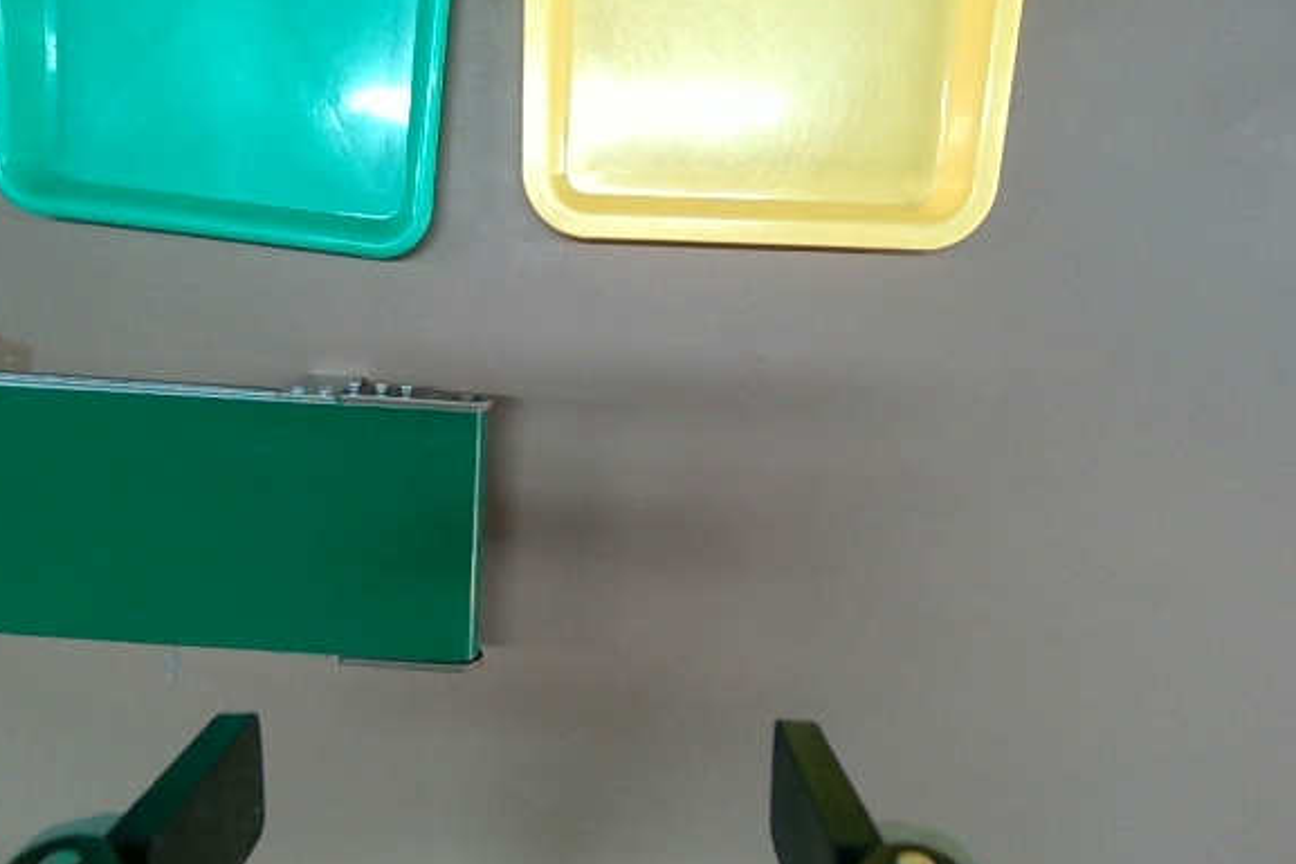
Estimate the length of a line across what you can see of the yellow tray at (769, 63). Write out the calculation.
Physical size ≈ 26.4 cm
Edge pixels: (526, 66), (1011, 66)
Size in the image = 1011 − 526 = 485 px
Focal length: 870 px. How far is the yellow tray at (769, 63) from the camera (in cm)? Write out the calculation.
Distance = focal length × physical size / size in the image = 870 × 26.4 / 485 = 47.4 cm
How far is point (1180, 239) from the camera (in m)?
0.508
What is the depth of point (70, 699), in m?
0.588
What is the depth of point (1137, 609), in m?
0.561
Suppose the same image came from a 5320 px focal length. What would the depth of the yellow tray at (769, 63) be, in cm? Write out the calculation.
Distance = focal length × physical size / size in the image = 5320 × 26.4 / 485 = 289.6 cm
